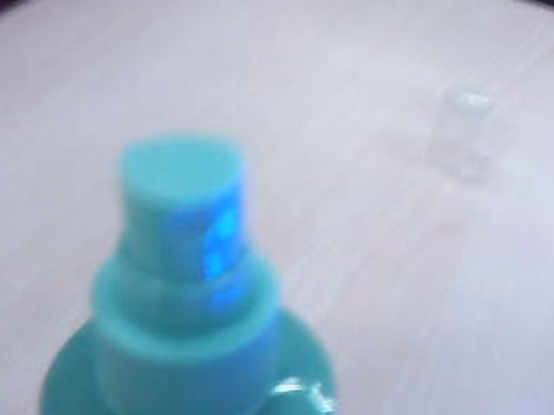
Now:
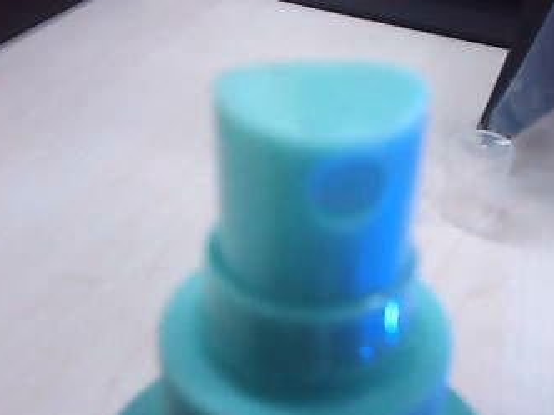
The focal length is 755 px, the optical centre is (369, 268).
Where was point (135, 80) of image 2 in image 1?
[187, 13]
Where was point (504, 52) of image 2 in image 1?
[530, 4]
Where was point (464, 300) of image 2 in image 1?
[431, 234]
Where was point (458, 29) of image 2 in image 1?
out of view
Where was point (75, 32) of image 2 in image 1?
out of view
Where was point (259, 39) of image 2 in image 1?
out of view
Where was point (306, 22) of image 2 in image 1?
out of view
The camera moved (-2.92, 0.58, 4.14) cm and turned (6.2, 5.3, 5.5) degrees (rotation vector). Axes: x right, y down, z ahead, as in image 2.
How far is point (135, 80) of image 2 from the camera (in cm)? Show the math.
Same point in image 1: (187, 13)
Lens distortion: small
Without the rotation = (187, 13) rotated by (-6.2, -5.3, -5.5) degrees = (98, 117)
Parallax in x = 98 - 135 = -37 px
Pixels from centre = 98 - 369 = -271 px
Depth = (focal length * move right - pixels from centre * move ahead) / parallax = (755 * (-2.92) - (-271) * 4.14) / (-37) = (-2204.6 - (-1121.94)) / (-37) = -1082.66 / (-37) = 29.3 cm
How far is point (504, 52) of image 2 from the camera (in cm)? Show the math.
Same point in image 1: (530, 4)
Lens distortion: small
Without the rotation = (530, 4) rotated by (-6.2, -5.3, -5.5) degrees = (433, 85)
Parallax in x = 433 - 504 = -71 px
Pixels from centre = 433 - 369 = 64 px
Depth = (focal length * move right - pixels from centre * move ahead) / parallax = (755 * (-2.92) - 64 * 4.14) / (-71) = (-2204.6 - 264.96) / (-71) = -2469.56 / (-71) = 34.8 cm
